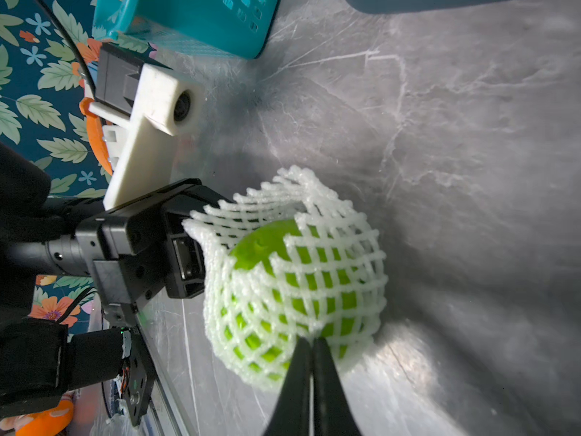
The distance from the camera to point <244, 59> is 25.9 cm.
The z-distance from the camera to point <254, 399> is 19.2 cm.
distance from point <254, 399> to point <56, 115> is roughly 63.6 cm
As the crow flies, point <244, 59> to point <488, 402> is 30.7 cm.
